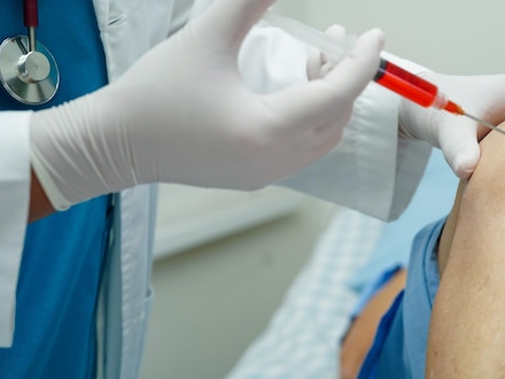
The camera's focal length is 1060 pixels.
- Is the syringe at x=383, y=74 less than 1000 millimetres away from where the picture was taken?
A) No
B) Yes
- B
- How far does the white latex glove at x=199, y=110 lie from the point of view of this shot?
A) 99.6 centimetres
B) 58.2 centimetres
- B
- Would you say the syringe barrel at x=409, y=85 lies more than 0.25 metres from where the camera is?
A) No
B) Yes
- B
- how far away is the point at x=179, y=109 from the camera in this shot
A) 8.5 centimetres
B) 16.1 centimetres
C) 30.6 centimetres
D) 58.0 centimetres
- D
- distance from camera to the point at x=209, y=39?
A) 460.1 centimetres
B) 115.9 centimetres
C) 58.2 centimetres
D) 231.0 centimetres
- C
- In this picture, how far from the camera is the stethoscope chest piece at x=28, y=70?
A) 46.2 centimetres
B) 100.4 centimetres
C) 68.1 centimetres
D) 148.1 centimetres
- C
